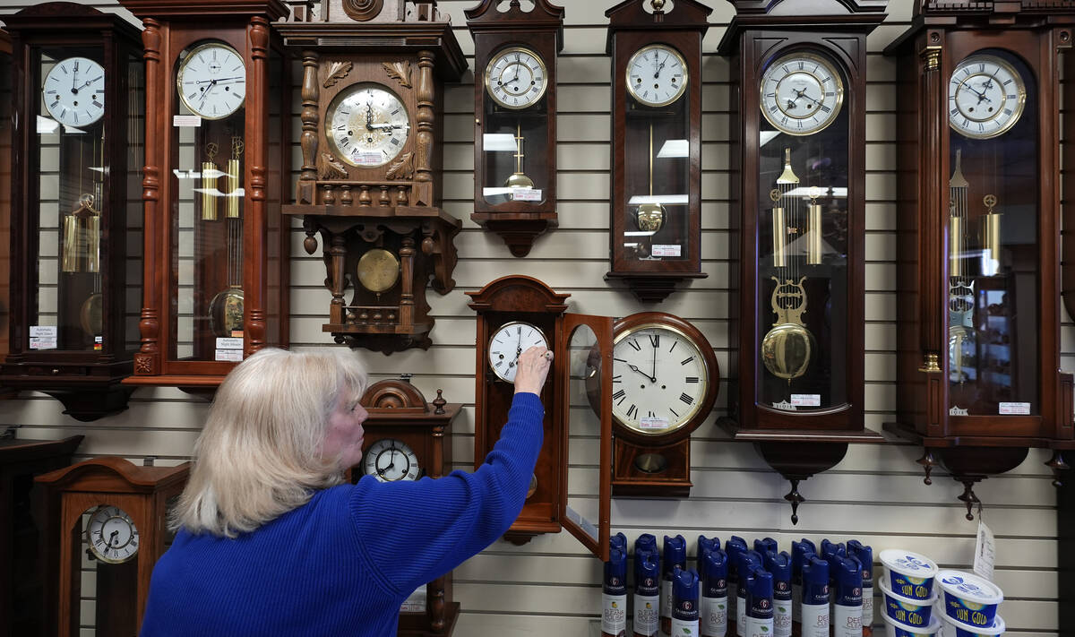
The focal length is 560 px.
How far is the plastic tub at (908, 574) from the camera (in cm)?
196.8
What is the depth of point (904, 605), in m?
1.95
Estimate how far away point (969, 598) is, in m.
1.86
